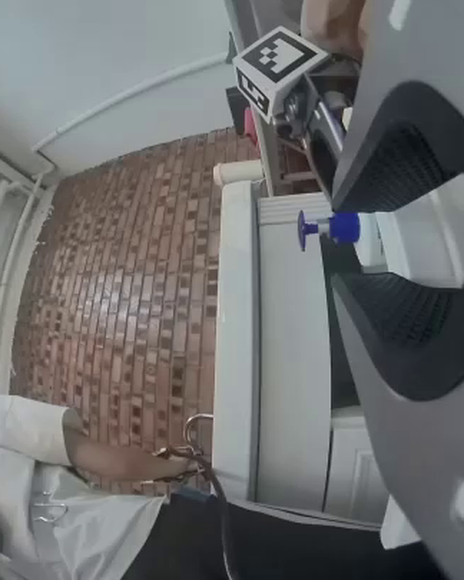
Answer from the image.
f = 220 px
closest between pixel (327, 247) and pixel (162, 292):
pixel (327, 247)
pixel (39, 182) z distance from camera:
1279 mm
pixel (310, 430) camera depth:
262 mm
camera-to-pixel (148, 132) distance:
1044 mm
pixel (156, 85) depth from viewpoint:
767 mm
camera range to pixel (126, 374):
852 mm
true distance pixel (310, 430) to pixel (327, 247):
275 mm
